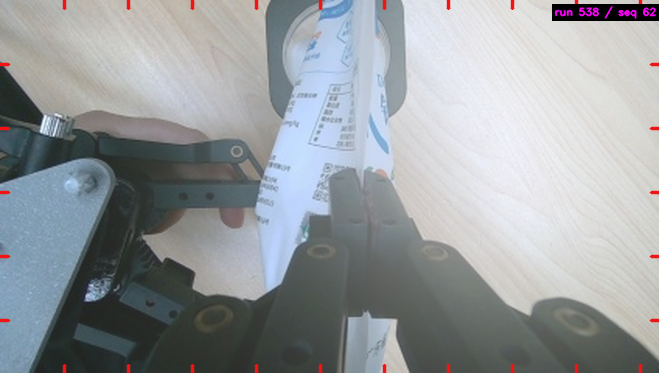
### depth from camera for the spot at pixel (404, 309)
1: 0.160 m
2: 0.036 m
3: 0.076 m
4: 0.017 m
3

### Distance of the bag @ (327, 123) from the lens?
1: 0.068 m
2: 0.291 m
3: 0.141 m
3

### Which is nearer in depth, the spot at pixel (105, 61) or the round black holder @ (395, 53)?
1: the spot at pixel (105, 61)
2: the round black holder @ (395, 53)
2

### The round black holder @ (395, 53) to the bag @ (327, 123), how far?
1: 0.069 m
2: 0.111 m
1

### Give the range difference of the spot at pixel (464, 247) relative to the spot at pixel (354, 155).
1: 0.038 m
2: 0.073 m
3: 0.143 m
3

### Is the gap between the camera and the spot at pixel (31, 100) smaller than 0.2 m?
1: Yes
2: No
2

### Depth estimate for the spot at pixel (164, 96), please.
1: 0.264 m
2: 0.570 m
1

